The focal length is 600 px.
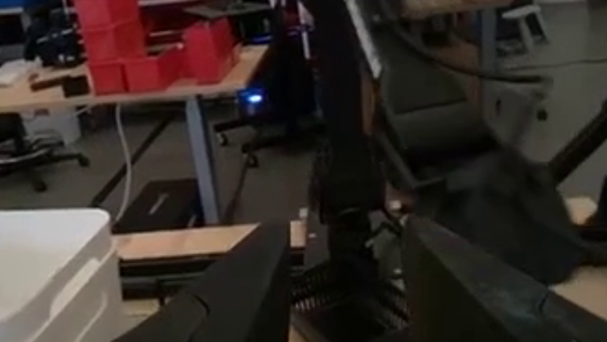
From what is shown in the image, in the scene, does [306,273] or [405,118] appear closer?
[405,118]

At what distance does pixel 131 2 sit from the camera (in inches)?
88.65

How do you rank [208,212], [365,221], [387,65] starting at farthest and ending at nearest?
[208,212], [365,221], [387,65]

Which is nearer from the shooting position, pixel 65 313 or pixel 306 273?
pixel 65 313

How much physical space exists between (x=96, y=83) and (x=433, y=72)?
1.986m

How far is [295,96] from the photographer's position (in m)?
3.618

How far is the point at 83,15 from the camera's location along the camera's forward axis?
2.129 meters

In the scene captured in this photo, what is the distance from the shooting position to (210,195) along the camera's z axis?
266.3 cm

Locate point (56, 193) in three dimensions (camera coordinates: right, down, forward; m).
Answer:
(-1.416, 0.129, 3.404)

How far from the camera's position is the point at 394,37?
45.8cm

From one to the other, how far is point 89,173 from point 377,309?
326.3 cm

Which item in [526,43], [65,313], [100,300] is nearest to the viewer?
[65,313]

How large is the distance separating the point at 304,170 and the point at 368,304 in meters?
2.648

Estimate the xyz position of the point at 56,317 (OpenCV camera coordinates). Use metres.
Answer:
(-0.134, 0.079, 0.325)

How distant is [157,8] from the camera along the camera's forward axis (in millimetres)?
3768

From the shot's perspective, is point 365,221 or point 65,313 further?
point 365,221

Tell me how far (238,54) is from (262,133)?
1121 mm

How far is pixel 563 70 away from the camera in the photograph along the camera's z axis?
439.3 centimetres

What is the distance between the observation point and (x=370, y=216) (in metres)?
0.738

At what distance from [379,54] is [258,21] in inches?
117.81

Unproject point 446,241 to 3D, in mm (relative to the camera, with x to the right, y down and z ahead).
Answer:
(22, 11, 92)

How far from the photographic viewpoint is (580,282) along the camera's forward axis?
2.312 ft

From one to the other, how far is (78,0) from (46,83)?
1.665 feet
